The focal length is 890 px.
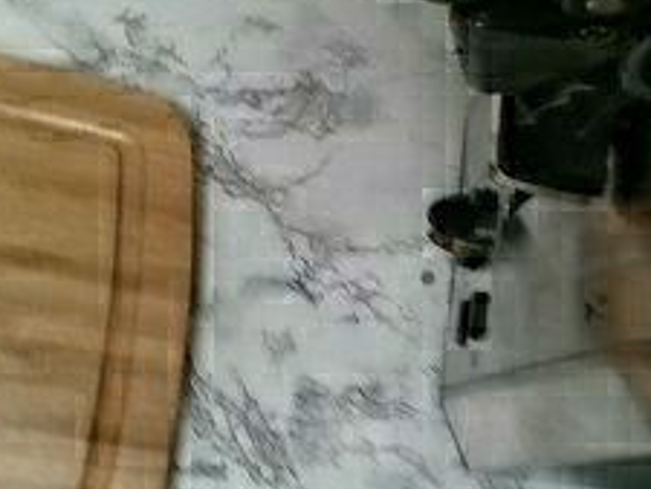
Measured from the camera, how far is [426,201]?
0.357 m

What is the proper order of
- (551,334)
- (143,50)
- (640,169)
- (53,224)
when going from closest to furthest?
(640,169)
(551,334)
(53,224)
(143,50)

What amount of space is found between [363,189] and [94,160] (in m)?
0.101

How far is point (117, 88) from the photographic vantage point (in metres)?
0.330

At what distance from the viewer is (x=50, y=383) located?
303mm

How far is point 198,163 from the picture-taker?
34.6 cm

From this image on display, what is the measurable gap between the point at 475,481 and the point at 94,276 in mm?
159

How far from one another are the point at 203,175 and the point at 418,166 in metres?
0.085

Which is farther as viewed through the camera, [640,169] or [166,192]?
[166,192]

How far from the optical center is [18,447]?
297 millimetres

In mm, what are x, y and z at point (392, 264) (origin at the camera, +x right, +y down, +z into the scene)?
(26, 8, 349)

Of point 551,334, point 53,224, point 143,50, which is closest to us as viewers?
point 551,334

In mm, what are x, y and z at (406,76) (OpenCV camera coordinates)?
(33, -69, 367)

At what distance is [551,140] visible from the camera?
0.198 metres

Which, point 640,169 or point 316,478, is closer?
point 640,169

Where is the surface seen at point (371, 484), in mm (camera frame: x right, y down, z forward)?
(17, 89, 328)

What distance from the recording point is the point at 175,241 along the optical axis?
1.048 ft

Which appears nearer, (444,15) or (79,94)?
(79,94)

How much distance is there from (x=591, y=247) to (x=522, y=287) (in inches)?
1.70

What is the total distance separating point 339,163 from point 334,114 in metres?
0.020

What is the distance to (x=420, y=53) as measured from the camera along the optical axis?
1.213 feet

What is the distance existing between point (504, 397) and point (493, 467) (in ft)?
0.118

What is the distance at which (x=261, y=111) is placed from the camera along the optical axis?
35.5cm
